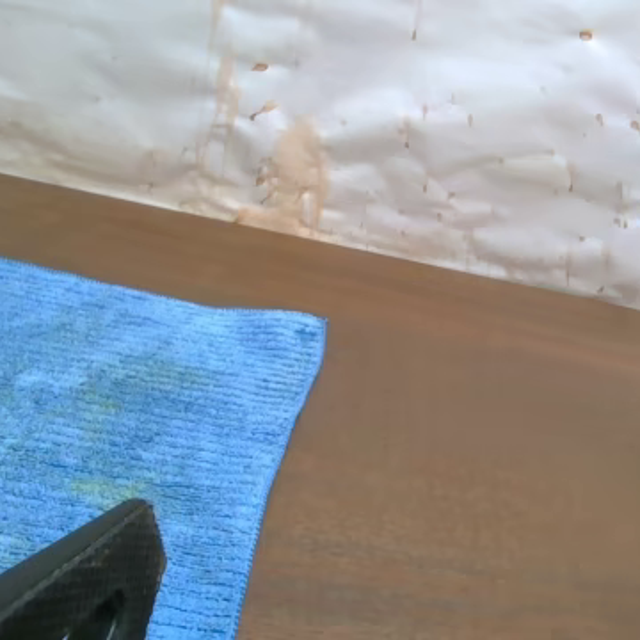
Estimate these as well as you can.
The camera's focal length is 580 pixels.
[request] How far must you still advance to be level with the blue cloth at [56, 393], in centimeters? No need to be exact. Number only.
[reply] 20
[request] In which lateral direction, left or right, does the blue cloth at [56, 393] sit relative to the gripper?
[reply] left
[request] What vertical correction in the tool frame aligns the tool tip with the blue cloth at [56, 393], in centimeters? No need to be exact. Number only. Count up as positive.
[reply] -12
